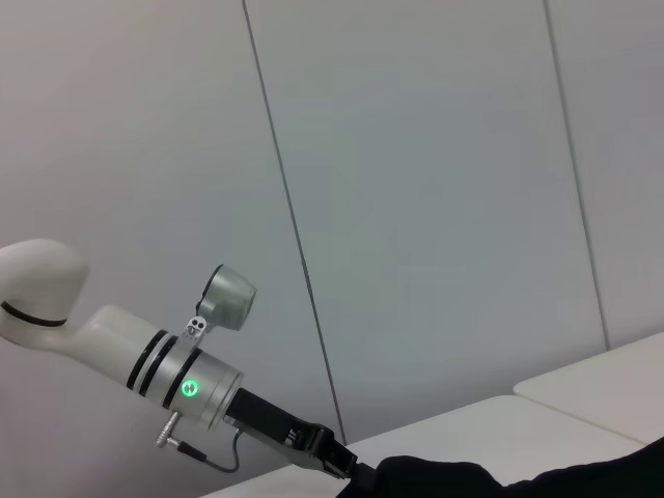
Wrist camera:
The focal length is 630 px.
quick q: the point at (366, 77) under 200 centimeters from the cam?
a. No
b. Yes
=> b.
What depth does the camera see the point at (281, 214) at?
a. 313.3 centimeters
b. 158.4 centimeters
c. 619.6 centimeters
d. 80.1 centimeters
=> d.
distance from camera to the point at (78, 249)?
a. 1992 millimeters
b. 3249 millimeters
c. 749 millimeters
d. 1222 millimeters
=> c.
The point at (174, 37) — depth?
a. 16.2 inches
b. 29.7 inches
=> b.
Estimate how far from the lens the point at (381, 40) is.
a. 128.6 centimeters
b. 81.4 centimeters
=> b.
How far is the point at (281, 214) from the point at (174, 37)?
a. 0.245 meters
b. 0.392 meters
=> a.
